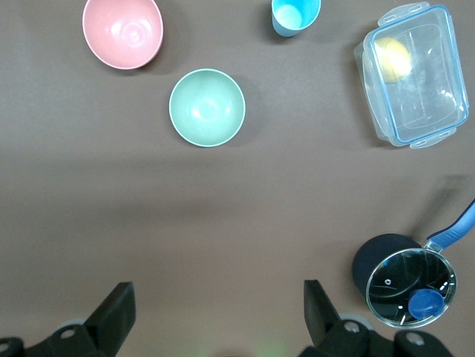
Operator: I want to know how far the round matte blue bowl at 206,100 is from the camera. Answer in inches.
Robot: approximately 21.3 inches
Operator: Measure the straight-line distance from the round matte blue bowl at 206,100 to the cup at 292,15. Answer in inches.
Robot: approximately 8.6 inches
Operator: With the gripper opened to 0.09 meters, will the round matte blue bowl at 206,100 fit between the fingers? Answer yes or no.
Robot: no
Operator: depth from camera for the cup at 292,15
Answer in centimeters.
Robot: approximately 51.6 centimeters
